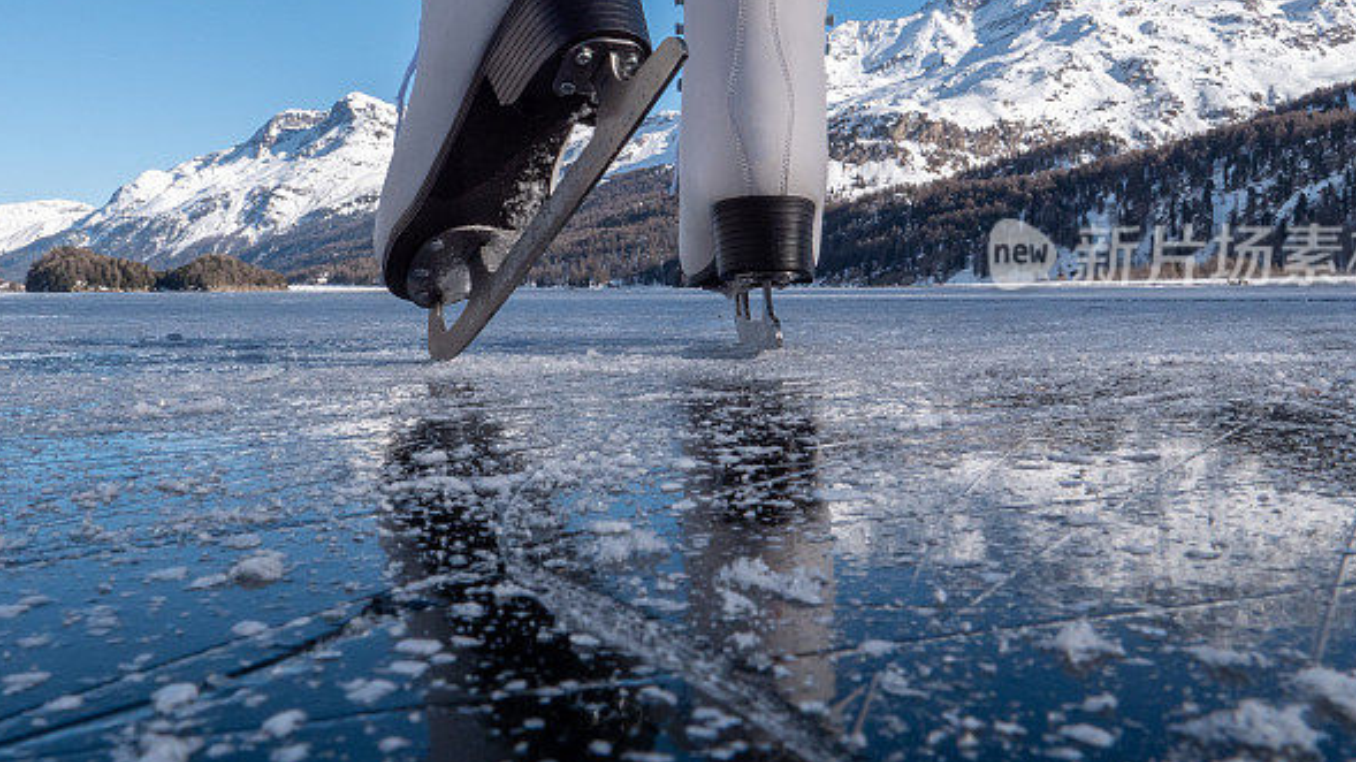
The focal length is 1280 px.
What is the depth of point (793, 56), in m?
0.779
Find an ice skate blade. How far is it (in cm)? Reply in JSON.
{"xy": [558, 201], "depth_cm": 69.0}
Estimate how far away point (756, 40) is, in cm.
77.1
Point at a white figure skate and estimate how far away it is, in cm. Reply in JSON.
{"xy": [507, 51], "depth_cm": 59.7}
